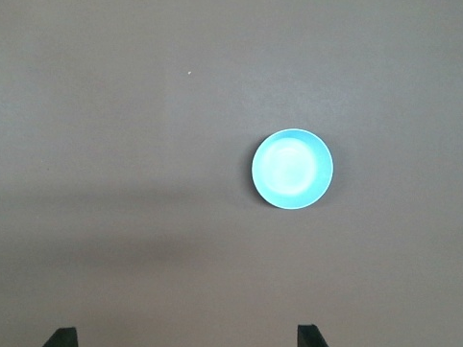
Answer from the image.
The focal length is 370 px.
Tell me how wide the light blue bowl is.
12.3 centimeters

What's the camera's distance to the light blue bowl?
58.8 centimeters

